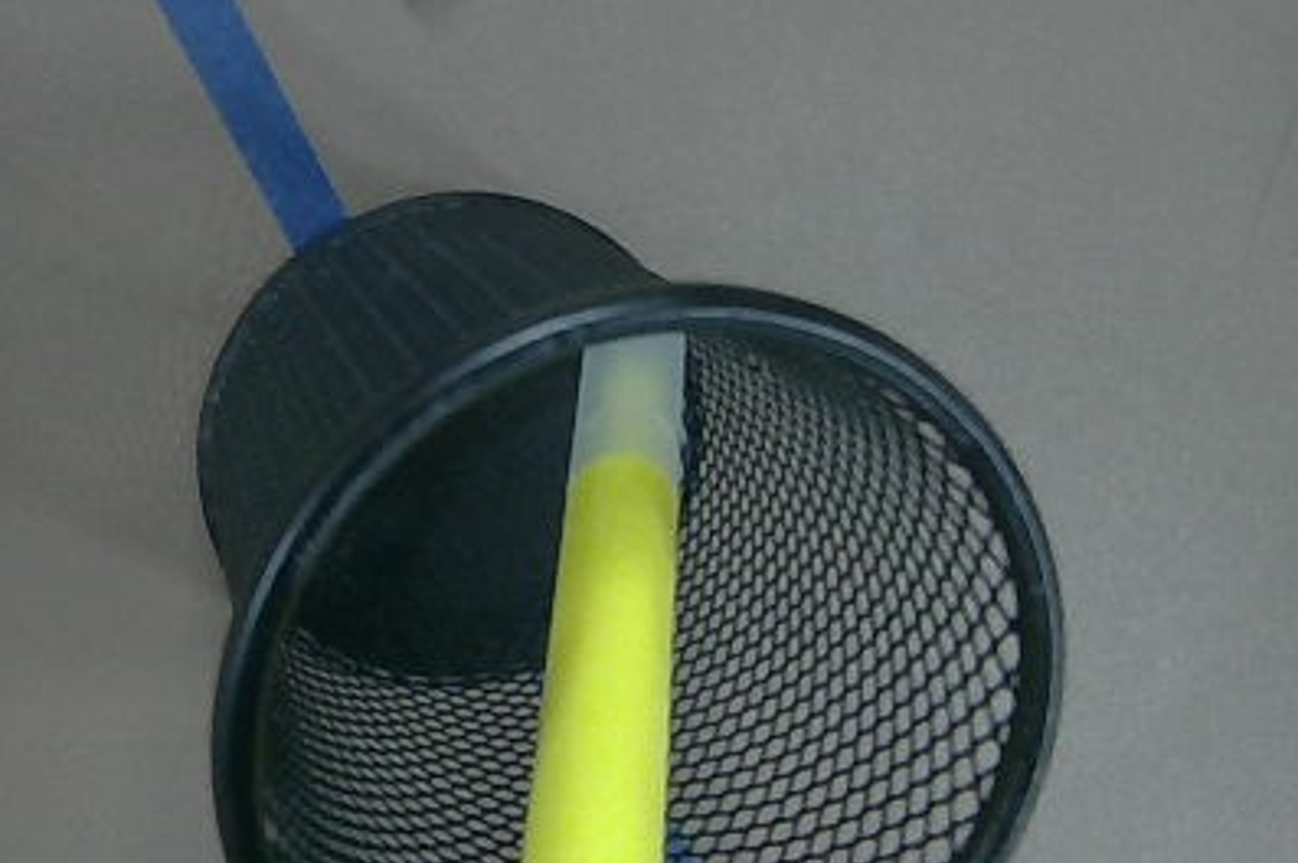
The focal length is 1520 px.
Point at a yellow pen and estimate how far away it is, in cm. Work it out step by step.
Position in the image: (599, 743)
Edge pixels: (543, 702), (670, 707)
Span in the image = √((670 − 543)² + (707 − 702)²) = 127 px
Physical span ≈ 1.4 cm
Distance = focal length × physical span ÷ span in the image = 1520 × 1.4 ÷ 127 = 16.8 cm
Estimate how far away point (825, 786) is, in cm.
19.3
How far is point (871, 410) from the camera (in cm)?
17.8
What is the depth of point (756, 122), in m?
0.24
